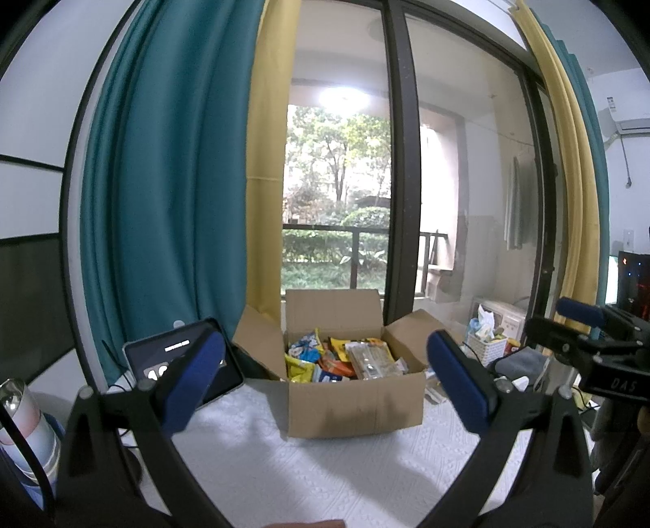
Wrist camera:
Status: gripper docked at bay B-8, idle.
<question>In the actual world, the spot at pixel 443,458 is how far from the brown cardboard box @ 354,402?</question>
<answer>21.0 centimeters</answer>
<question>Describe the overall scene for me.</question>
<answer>An open cardboard box full of packaged items sits on a pale surface in front of large dark-framed glass doors. Teal and yellow curtains hang on both sides, and trees and a railing are visible outside. Black and blue gripper parts show in the foreground, with a tablet-like device left of the box and a tissue box to the right.</answer>
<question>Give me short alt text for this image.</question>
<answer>Open cardboard box of packaged goods in front of glass doors with teal and yellow curtains.</answer>
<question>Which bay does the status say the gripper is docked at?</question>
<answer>Bay B-8</answer>
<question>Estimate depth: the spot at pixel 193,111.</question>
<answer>40.3 centimeters</answer>
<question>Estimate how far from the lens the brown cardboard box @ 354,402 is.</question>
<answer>37.7 centimeters</answer>
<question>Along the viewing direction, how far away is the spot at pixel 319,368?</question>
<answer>43.1 centimeters</answer>
